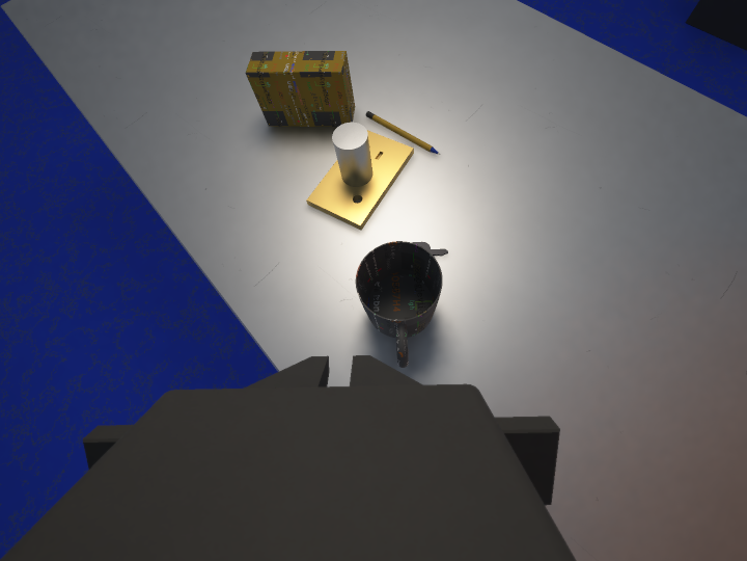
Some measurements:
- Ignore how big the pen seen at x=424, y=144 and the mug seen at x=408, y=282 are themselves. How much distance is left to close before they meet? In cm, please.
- 16.8 cm
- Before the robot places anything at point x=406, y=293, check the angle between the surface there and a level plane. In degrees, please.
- 0°
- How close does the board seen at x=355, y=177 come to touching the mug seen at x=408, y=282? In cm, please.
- 6.7 cm
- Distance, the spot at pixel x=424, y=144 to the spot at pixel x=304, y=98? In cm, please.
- 16.1 cm
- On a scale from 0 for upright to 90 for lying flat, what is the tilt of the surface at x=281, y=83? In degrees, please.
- 0°
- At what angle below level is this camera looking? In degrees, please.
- 66°
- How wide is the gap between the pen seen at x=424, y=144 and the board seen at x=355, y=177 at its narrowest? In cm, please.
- 1.1 cm
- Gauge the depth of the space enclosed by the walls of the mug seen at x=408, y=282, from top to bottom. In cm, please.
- 6.6 cm
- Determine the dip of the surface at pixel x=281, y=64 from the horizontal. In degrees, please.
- 0°
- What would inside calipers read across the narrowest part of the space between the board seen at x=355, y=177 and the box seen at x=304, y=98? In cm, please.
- 1.8 cm
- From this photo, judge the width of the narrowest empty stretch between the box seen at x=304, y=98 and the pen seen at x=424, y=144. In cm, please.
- 1.7 cm
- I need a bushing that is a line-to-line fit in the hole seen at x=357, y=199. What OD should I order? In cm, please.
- 1.2 cm
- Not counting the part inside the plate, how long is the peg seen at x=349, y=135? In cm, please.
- 6.3 cm
